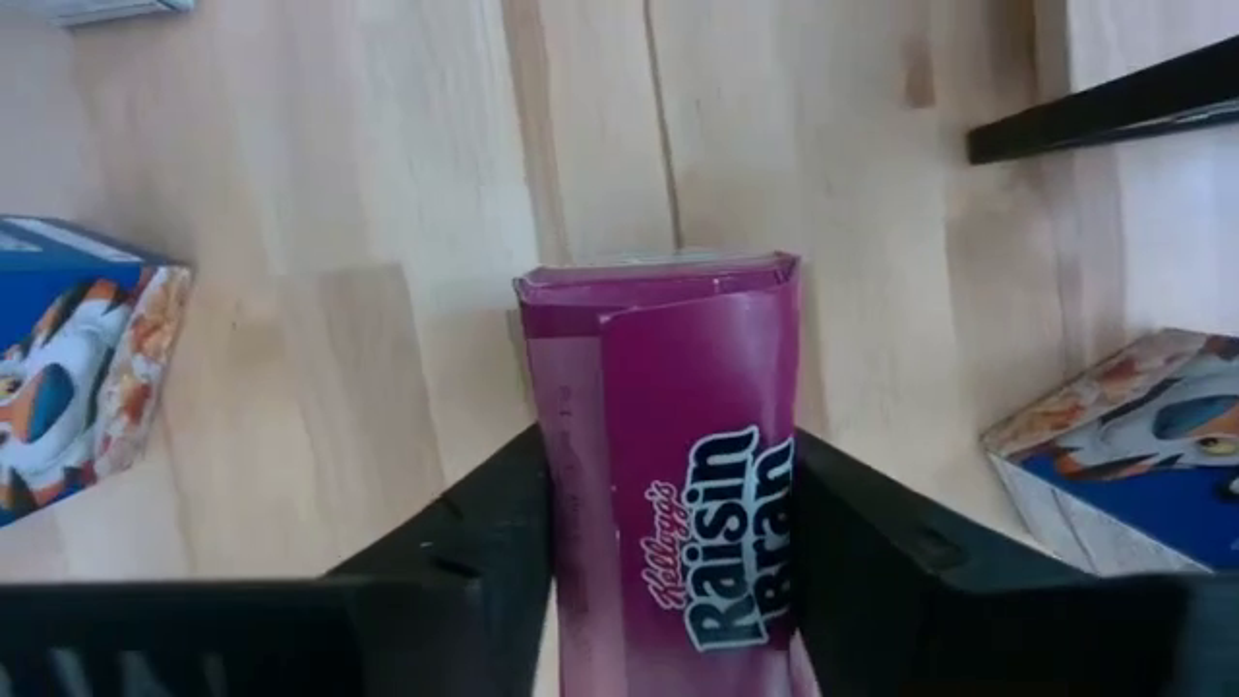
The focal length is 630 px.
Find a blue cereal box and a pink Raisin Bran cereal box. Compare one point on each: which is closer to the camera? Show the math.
Blue cereal box: at (91, 306), depth ~ 16.4 cm
Pink Raisin Bran cereal box: at (664, 339), depth ~ 8.1 cm
Compare the depths: 8.1 < 16.4
Closer to the camera: pink Raisin Bran cereal box
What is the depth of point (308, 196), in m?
0.202
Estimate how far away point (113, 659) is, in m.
0.034
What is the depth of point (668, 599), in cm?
8.7
